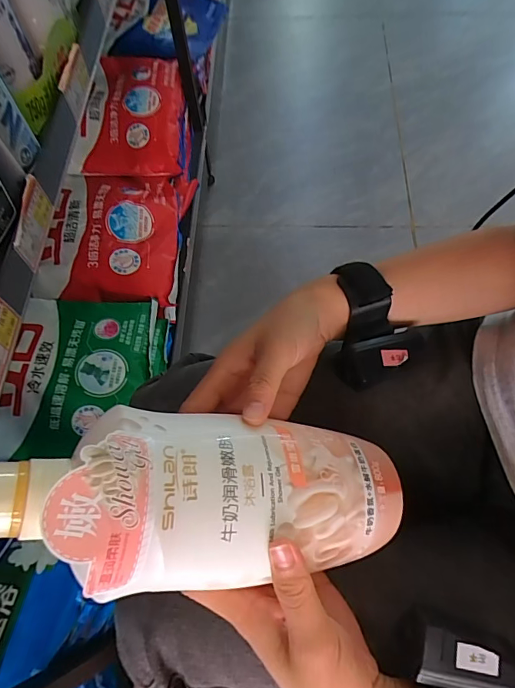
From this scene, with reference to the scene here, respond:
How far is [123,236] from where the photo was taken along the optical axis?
71.2 centimetres

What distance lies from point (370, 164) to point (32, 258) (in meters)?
0.909

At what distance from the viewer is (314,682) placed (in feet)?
0.681

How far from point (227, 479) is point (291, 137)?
1.107m

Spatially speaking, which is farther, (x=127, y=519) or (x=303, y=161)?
(x=303, y=161)

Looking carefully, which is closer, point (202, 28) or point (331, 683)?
point (331, 683)

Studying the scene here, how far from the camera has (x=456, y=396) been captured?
14.19 inches

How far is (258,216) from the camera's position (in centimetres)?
101.7

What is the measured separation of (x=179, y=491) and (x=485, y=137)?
1199 millimetres

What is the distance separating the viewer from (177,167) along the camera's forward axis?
30.41 inches

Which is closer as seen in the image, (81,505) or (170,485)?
(81,505)

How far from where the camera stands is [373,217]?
981 millimetres

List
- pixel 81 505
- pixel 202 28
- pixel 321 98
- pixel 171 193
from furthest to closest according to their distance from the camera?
pixel 321 98
pixel 202 28
pixel 171 193
pixel 81 505

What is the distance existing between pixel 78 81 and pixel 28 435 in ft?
1.401

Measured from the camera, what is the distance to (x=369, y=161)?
41.80 inches

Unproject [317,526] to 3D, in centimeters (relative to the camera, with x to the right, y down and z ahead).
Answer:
(3.3, 9.9, 23.3)

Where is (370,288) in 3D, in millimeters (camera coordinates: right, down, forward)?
(84, -41, 319)

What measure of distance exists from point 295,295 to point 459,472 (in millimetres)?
213

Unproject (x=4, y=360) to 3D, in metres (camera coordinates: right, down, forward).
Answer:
(-0.194, 0.013, 0.329)

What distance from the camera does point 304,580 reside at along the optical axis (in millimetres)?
214

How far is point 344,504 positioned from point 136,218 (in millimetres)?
621

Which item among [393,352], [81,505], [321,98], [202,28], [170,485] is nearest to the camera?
[81,505]

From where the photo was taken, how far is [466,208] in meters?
0.976
